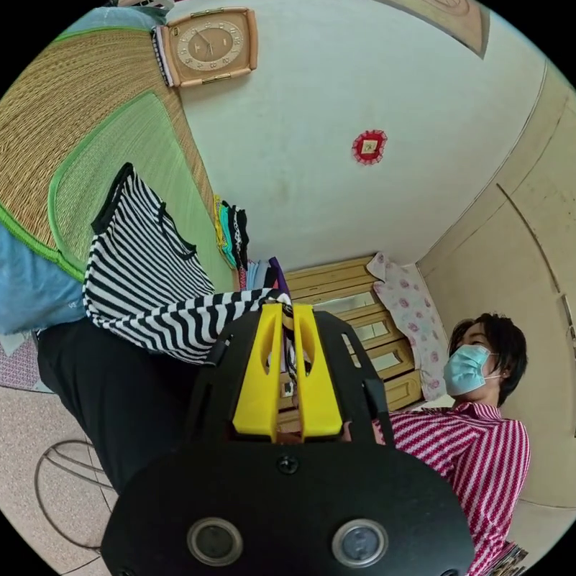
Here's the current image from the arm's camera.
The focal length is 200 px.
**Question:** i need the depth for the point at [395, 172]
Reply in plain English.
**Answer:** The point at [395, 172] sits about 1.64 m away.

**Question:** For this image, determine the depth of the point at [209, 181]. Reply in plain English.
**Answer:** About 1.36 m from the camera.

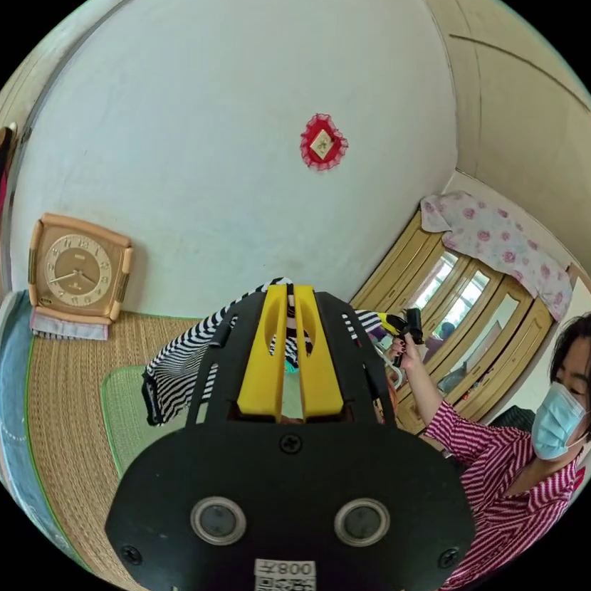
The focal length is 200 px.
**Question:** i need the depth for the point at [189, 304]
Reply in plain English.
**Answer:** The point at [189, 304] sits about 1.08 m away.

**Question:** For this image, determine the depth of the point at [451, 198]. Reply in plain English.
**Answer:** About 1.90 m from the camera.

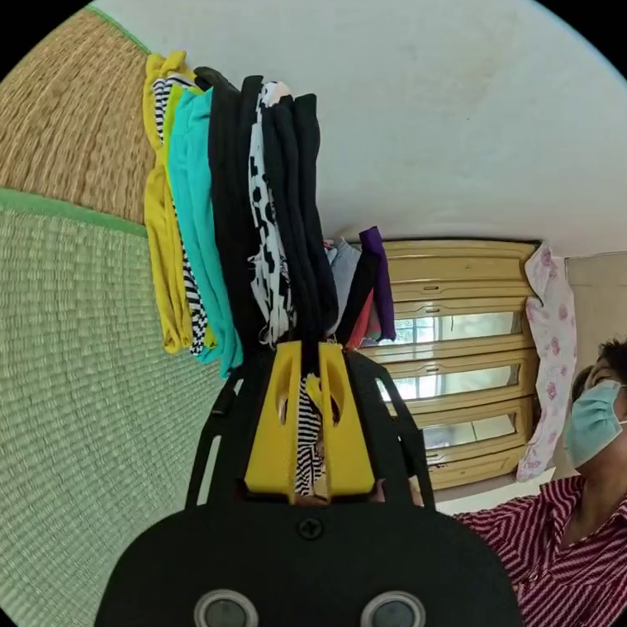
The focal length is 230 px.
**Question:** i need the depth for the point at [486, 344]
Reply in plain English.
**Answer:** The point at [486, 344] sits about 1.49 m away.

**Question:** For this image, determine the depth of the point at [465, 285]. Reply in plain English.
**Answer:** About 1.48 m from the camera.

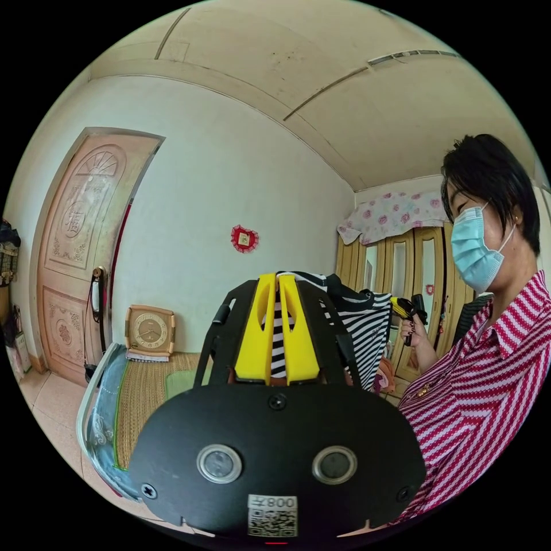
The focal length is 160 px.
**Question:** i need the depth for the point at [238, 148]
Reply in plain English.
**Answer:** The point at [238, 148] sits about 1.62 m away.

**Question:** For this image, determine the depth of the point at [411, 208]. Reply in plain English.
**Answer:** About 1.65 m from the camera.

